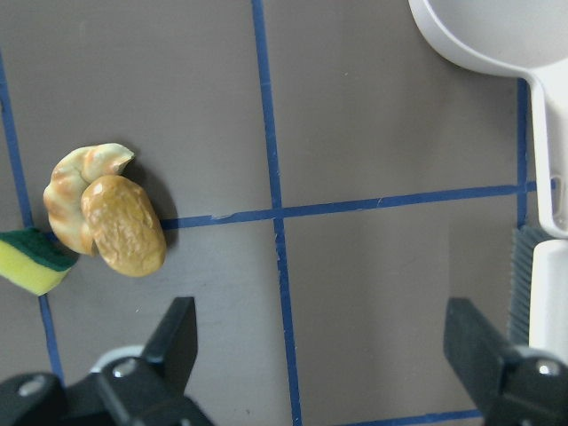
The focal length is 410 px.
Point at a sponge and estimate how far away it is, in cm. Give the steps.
Position in the image: (32, 262)
Endpoints: (11, 281), (45, 238)
Apparent size = sqrt((45 - 11)^2 + (281 - 238)^2) = 55 px
Actual size: about 4.9 cm
Depth = focal length * actual size / apparent size = 410 * 4.9 / 55 = 36.5 cm
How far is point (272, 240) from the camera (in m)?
0.399
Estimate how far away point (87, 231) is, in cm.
36.2
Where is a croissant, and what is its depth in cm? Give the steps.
Position in the image: (87, 163)
Endpoints: (61, 242), (100, 145)
Apparent size = sqrt((100 - 61)^2 + (242 - 145)^2) = 105 px
Actual size: about 9.5 cm
Depth = focal length * actual size / apparent size = 410 * 9.5 / 105 = 37.1 cm
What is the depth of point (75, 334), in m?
0.405
